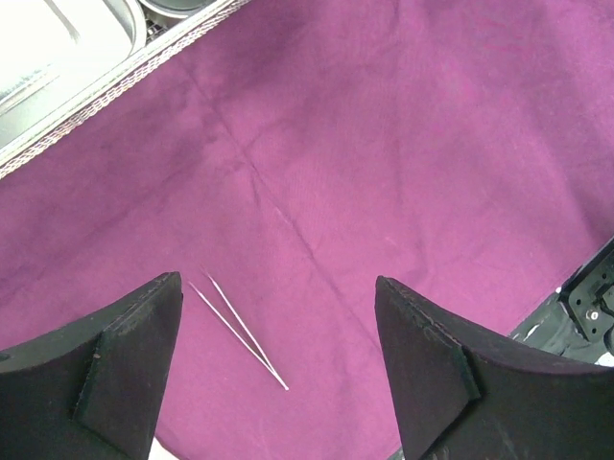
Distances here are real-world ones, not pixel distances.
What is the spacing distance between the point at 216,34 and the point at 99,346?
0.257 meters

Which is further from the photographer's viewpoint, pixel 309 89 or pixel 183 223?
pixel 309 89

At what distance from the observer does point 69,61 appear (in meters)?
0.249

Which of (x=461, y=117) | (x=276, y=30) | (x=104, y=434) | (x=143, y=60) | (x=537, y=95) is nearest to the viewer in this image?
(x=104, y=434)

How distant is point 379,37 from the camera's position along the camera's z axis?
325 mm

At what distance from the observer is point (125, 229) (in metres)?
0.274

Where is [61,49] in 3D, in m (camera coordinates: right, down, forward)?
(-0.152, -0.112, 0.246)

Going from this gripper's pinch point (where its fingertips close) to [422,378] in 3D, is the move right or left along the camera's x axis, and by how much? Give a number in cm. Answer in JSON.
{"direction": "right", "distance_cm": 3.8}

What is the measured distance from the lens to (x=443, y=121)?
0.353 meters

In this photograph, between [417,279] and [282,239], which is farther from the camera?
[417,279]

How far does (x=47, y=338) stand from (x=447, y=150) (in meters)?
0.337

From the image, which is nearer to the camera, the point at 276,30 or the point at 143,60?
the point at 143,60

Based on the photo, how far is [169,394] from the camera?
296mm

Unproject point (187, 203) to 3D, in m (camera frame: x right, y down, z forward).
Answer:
(-0.084, -0.018, 0.287)

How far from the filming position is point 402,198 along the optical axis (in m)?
0.347

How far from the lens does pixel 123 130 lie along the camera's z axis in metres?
0.268

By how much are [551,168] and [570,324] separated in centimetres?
16.1

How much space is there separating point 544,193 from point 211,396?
1.145 feet

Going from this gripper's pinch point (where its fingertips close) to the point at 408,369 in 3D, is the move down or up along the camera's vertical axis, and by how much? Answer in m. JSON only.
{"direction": "down", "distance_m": 0.018}

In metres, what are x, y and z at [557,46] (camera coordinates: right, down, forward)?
(0.227, -0.167, 0.387)

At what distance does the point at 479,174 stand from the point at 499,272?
94 millimetres

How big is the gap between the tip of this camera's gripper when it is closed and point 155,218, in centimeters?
16.4

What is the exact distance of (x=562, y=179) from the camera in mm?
407

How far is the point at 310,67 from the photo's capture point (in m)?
0.308

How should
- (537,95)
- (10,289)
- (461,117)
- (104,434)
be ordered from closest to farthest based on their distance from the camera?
1. (104,434)
2. (10,289)
3. (461,117)
4. (537,95)

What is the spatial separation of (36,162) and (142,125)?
0.070 meters

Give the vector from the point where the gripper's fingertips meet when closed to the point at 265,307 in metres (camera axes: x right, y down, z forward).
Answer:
(-0.021, 0.040, 0.166)
